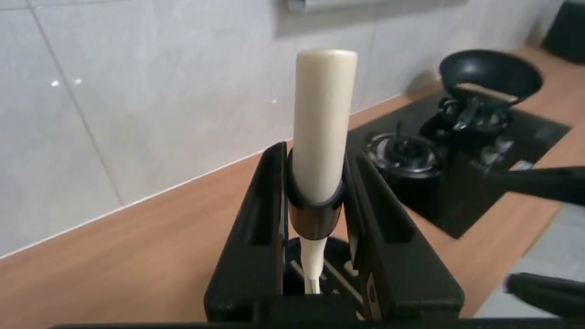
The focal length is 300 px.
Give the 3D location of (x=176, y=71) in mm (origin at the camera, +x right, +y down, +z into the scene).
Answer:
(-221, -187, 583)

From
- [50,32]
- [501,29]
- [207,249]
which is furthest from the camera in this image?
[501,29]

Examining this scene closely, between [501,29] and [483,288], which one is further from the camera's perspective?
[501,29]

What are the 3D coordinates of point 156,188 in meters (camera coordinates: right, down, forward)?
(-0.309, 0.048, 0.693)

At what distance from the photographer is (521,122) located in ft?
2.995

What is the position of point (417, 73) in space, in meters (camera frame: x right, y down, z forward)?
(0.463, -0.344, 1.092)

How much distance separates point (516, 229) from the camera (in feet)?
1.957

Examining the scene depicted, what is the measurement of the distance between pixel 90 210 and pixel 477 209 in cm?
81.5

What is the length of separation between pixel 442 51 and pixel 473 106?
46.5cm

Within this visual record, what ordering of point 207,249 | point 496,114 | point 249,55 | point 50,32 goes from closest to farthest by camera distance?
point 50,32
point 207,249
point 249,55
point 496,114

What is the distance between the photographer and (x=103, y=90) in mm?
520

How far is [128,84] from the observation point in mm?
540

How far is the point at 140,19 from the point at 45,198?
0.370m

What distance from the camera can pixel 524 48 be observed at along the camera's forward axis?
1499 mm

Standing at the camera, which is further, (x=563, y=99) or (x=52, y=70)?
(x=563, y=99)

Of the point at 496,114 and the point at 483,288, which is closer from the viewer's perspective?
the point at 483,288

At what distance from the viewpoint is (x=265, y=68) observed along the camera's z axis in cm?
71.5

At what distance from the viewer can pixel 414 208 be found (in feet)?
2.093

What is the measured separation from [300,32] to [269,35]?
9.4 centimetres

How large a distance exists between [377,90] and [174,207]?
0.727 m

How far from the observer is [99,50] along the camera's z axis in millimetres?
487

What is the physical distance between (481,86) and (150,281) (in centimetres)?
107.2

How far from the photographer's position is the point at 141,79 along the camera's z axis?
550 millimetres
